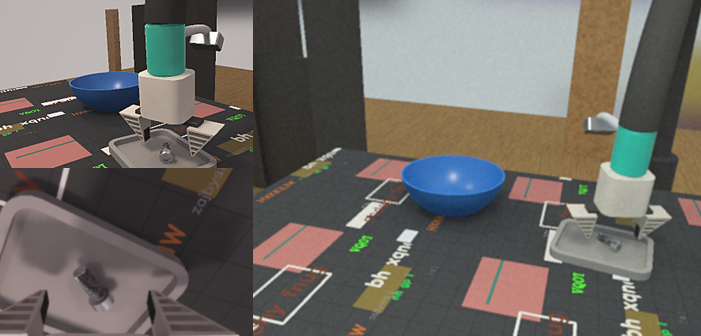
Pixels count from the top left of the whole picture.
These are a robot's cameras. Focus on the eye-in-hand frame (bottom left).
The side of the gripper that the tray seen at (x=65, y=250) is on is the left.
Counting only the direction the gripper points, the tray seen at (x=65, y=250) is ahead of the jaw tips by 2 cm.
